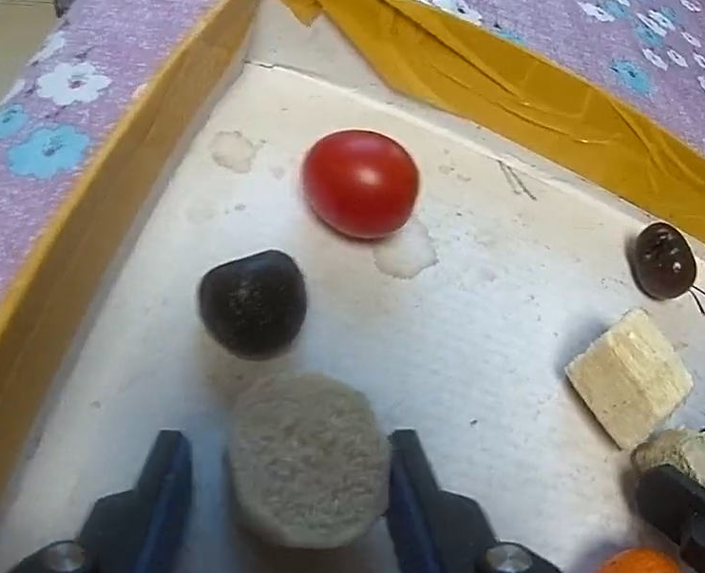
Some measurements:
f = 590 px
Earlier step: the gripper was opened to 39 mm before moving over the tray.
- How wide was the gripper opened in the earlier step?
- 39 mm
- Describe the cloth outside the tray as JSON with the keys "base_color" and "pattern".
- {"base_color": "purple", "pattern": "floral"}
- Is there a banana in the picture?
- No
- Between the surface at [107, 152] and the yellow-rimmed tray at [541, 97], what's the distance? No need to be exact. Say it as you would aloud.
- fifteen centimetres
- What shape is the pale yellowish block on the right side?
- Roughly a cube
